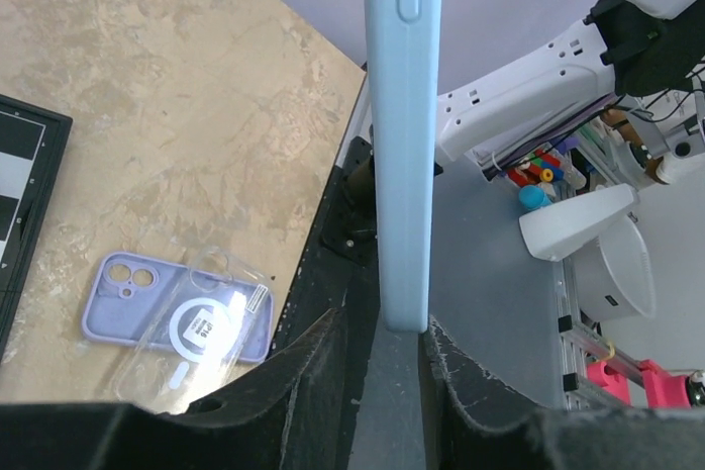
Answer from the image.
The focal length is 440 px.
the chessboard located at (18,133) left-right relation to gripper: left
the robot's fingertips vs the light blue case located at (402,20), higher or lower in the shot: lower
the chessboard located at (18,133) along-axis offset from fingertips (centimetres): 20.9
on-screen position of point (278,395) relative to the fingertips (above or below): below
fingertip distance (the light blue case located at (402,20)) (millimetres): 98
